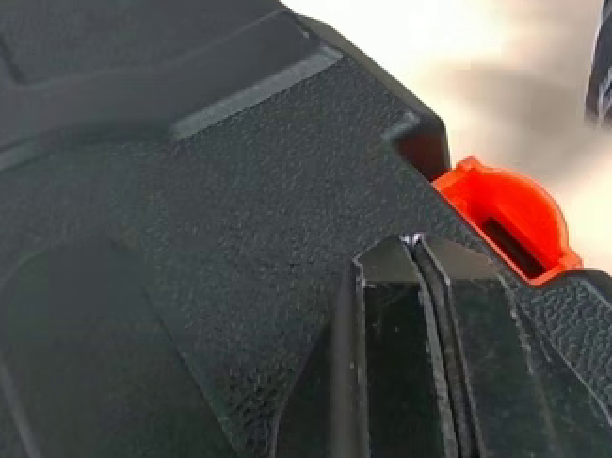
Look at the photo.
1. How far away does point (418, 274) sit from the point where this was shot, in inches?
3.4 in
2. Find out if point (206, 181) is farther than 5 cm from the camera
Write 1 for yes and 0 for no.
1
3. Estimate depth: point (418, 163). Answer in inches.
5.1 in
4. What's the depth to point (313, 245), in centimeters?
11.3 cm
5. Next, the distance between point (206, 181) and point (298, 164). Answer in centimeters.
1.5 cm
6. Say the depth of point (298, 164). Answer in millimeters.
122 mm
